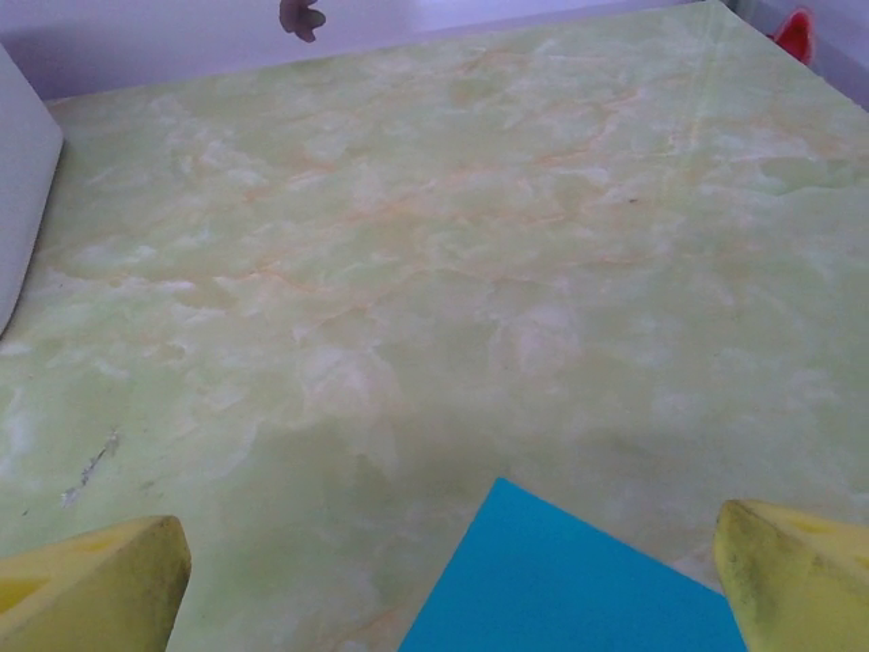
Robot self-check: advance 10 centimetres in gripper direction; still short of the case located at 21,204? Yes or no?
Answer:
yes
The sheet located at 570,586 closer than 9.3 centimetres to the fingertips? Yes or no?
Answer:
yes
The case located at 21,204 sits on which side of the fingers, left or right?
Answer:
left
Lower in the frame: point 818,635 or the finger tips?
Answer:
point 818,635
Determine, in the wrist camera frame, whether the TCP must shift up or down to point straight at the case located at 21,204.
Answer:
up
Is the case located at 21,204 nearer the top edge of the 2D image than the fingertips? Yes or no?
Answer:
yes
